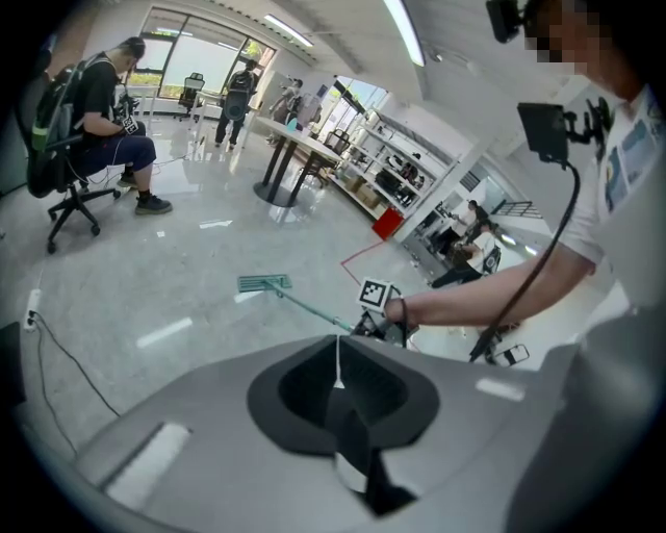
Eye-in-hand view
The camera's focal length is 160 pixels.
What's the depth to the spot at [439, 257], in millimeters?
2769mm, roughly.
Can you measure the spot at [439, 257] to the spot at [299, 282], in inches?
~114.5in
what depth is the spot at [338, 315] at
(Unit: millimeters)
1052mm from the camera.
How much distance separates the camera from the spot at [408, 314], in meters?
Around 0.303m.
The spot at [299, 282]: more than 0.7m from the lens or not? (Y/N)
Y
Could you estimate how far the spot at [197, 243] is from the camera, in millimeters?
The camera is 798mm from the spot at [197, 243].
